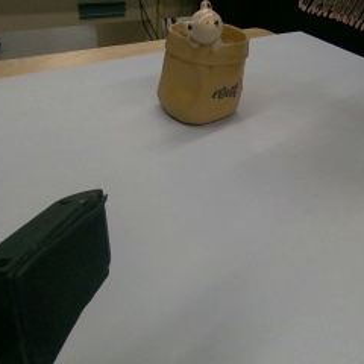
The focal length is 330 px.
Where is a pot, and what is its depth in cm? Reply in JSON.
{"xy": [203, 75], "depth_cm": 28.6}
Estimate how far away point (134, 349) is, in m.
0.153
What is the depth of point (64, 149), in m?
0.261
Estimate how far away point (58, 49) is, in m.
1.905
